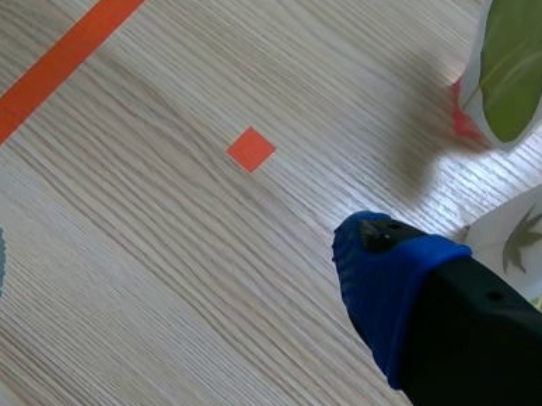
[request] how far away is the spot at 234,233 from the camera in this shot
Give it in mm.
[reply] 298 mm
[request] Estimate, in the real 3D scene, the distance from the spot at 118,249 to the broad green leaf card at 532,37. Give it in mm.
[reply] 219 mm
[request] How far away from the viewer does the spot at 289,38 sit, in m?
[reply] 0.33 m
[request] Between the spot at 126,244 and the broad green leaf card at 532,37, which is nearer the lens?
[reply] the broad green leaf card at 532,37
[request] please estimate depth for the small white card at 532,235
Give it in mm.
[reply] 249 mm
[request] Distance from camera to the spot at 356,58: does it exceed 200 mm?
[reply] yes
